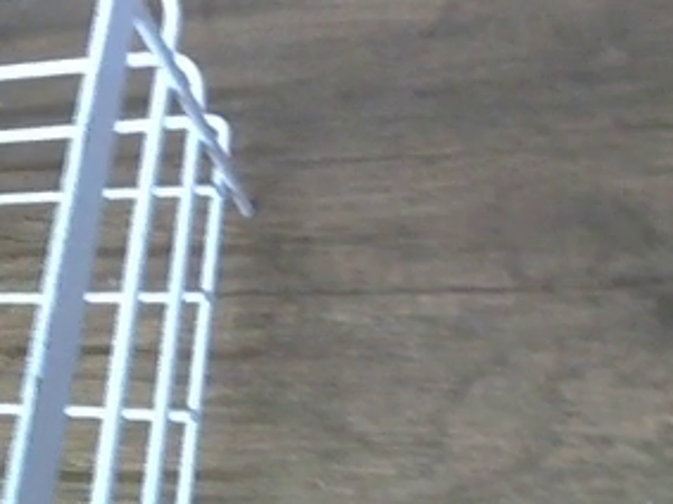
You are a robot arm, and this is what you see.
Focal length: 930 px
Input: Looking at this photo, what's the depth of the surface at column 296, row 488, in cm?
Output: The camera is 24.6 cm from the surface at column 296, row 488.
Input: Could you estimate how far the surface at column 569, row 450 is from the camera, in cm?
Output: Close to 22.9 cm.
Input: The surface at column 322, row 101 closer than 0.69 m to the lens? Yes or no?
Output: Yes
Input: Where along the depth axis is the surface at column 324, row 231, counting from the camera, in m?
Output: Maybe 0.266 m.
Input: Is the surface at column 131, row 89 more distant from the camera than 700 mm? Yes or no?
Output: No
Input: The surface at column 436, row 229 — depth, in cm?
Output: Roughly 25.6 cm.
